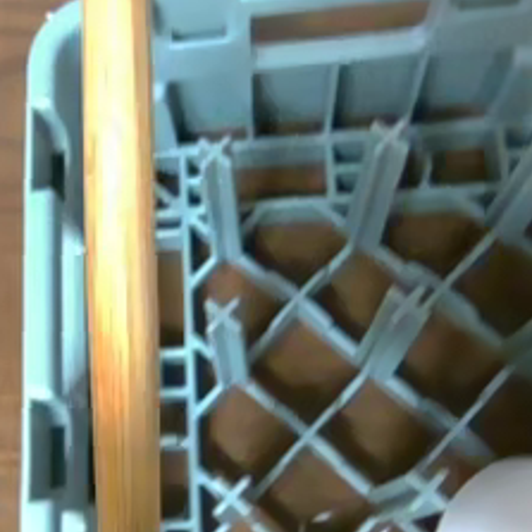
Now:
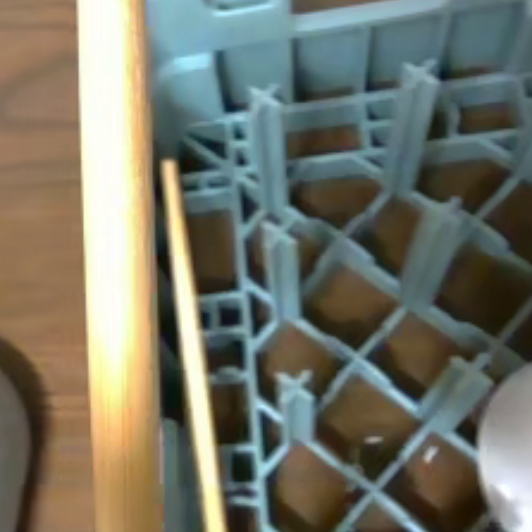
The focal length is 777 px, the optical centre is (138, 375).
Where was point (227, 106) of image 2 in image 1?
[181, 137]
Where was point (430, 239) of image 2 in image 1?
[391, 325]
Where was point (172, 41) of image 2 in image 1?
hidden
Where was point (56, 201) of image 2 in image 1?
out of view
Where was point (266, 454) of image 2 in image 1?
out of view
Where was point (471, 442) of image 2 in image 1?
out of view
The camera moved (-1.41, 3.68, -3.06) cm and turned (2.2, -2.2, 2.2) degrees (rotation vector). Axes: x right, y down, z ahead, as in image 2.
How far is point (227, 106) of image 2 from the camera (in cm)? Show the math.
Match in image 1: (181, 137)
Lens distortion: small
With the camera's turn undone = (181, 137) rotated by (-2.2, 2.2, -2.2) degrees = (202, 167)
Shift in y = 167 - 106 = 61 px
Pixels from centre = 167 - 375 = -208 px
Depth = (focal length * move down - pixels from centre * move ahead) / shift = (777 * 3.68 - (-208) * (-3.06)) / 61 = (2859.36 - 636.48) / 61 = 2222.88 / 61 = 36.4 cm
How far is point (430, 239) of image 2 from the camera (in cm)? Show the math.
Match in image 1: (391, 325)
Lens distortion: small
With the camera's turn undone = (391, 325) rotated by (-2.2, 2.2, -2.2) degrees = (422, 344)
Shift in y = 344 - 239 = 105 px
Pixels from centre = 344 - 375 = -31 px
Depth = (focal length * move down - pixels from centre * move ahead) / shift = (777 * 3.68 - (-31) * (-3.06)) / 105 = (2859.36 - 94.86) / 105 = 2764.5 / 105 = 26.3 cm
